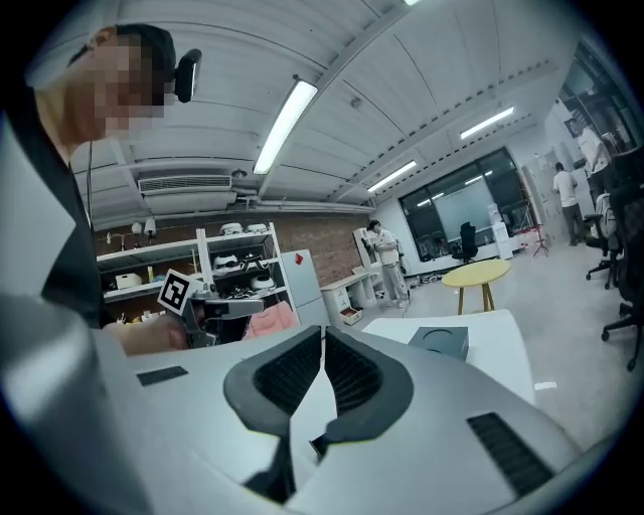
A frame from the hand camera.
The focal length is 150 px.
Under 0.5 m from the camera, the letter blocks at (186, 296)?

I'd need a view that shows the letter blocks, and this one doesn't.

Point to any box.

(440, 341)

